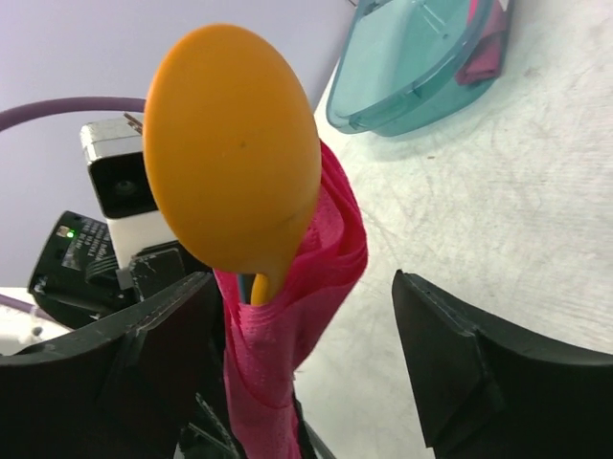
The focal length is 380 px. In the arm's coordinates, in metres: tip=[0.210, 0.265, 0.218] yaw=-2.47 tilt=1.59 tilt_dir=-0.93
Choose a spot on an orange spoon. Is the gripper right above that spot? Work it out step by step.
Orange spoon: pixel (233, 153)
Where the gripper would land: (568, 390)
Offset right in the image: about 0.062 m, ignoring height (the point only appears left of the landing spot because of the viewpoint)
Offset up in the image: about -0.034 m, ignoring height (the point only appears above the landing spot because of the viewpoint)
Image right, in the arm's axes = (cos(yaw), sin(yaw)) = (cos(-2.47), sin(-2.47)) = (-0.783, -0.622)
Image up, in the arm's axes = (-sin(yaw), cos(yaw)) = (0.622, -0.783)
Move = offset right * image right + offset up * image up = 0.062 * (-0.783, -0.622) + (-0.034) * (0.622, -0.783) = (-0.070, -0.012) m
Goal = tip + move = (0.210, 0.265) + (-0.070, -0.012) = (0.140, 0.253) m
Length of the move = sqrt((-0.070)^2 + (-0.012)^2) = 0.071 m
Lined up (within 0.02 m)? 0.071 >= 0.02, so no
